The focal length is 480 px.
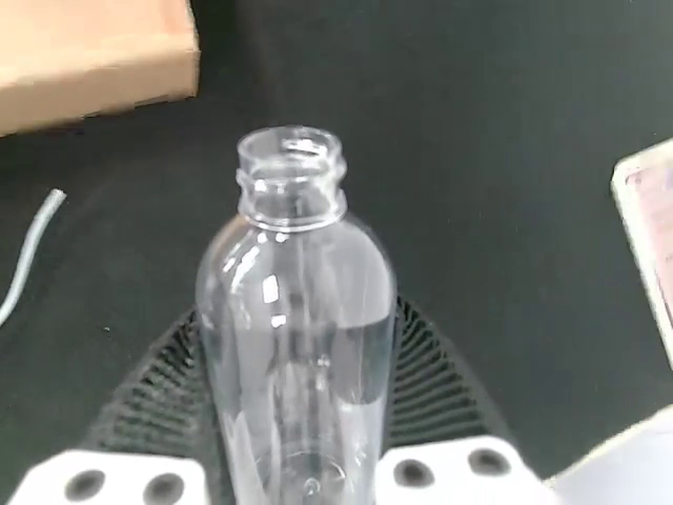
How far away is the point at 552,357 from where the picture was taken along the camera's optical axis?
0.929 feet

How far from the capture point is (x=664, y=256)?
0.305 meters

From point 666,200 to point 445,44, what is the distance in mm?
178

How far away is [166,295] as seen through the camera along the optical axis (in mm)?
232

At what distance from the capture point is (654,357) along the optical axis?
0.302 metres

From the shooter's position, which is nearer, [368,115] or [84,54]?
[84,54]

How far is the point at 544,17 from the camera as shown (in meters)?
0.288

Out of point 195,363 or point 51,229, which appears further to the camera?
point 51,229

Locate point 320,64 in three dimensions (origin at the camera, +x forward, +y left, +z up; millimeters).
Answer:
(251, 5, 95)

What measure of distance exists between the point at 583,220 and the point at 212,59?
0.757ft

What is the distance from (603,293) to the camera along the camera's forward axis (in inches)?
11.52

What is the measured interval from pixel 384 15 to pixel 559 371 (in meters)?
0.228

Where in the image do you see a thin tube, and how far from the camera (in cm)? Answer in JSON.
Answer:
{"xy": [26, 253], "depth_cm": 21.4}

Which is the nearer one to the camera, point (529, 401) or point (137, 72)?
point (137, 72)

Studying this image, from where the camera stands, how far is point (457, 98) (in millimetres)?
270

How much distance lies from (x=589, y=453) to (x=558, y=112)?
0.206 metres

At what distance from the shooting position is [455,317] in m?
0.269

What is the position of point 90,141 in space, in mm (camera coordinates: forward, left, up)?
(225, 112, 49)

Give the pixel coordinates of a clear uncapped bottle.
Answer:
[296, 285]
